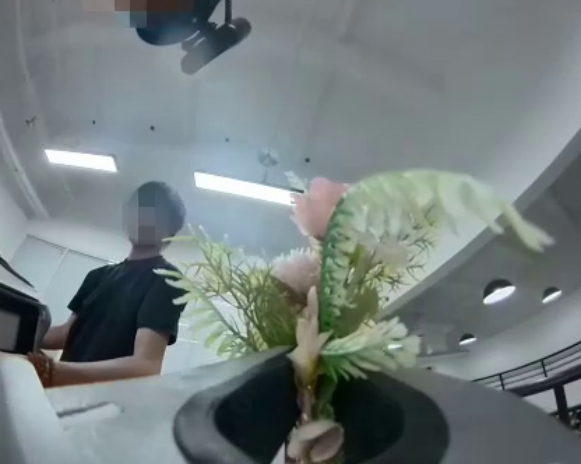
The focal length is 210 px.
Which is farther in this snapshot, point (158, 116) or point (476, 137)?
point (158, 116)

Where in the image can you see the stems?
(313, 378)

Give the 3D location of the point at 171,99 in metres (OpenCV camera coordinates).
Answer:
(-1.527, -1.652, 2.287)

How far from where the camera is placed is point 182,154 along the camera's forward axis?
110.76 inches

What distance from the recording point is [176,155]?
2829 millimetres

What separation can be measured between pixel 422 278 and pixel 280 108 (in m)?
2.513

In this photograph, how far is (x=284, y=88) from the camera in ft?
7.130

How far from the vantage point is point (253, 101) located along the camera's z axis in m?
2.300

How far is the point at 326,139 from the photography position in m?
2.563

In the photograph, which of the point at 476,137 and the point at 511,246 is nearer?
the point at 476,137

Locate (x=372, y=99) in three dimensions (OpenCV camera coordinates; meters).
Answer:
(0.916, -1.566, 2.136)

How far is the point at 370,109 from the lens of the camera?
7.296 feet

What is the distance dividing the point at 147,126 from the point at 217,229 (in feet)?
6.118

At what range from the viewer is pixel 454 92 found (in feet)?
5.651

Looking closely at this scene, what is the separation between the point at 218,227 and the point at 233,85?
2088 mm

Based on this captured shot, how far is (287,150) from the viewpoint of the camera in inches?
107.02

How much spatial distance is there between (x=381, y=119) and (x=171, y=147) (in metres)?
2.842

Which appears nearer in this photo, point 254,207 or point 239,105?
point 239,105
